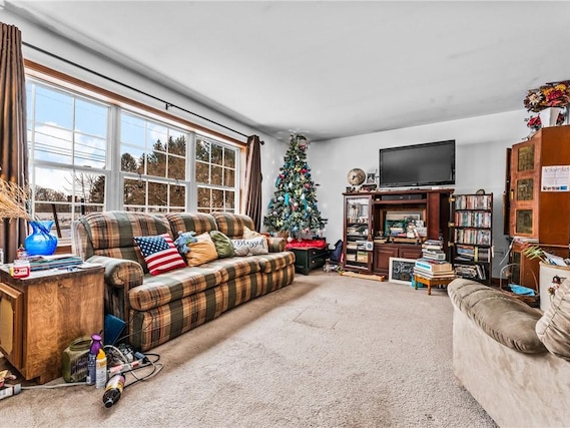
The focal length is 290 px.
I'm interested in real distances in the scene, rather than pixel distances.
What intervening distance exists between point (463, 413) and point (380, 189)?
12.0 feet

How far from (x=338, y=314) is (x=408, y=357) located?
0.86 m

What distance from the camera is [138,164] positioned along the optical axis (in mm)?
3211

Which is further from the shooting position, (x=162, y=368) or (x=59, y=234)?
(x=59, y=234)

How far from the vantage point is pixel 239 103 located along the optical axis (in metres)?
3.78

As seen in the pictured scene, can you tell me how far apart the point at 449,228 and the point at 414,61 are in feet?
7.90

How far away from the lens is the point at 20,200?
2057 mm

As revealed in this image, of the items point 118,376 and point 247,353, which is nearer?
point 118,376

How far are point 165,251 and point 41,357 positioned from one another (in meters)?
1.15

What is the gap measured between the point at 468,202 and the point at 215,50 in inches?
147

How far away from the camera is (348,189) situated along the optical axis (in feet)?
15.9

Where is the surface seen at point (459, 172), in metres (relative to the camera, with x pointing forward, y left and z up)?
(4.33, -2.61, 0.62)

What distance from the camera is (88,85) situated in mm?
2600

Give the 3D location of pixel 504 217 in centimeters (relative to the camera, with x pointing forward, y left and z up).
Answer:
(391, -296, -4)

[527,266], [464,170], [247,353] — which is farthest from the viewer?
[464,170]

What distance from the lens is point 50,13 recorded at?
6.92 ft

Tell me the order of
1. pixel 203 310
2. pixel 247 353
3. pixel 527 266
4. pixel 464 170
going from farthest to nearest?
1. pixel 464 170
2. pixel 527 266
3. pixel 203 310
4. pixel 247 353

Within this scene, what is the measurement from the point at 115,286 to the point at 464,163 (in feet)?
15.3

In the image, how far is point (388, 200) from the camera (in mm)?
4328

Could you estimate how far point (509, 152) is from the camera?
382cm

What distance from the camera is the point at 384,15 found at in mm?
2104

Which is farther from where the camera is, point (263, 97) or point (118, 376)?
point (263, 97)

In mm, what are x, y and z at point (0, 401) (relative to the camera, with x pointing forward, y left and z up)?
(1367, 1384, -910)
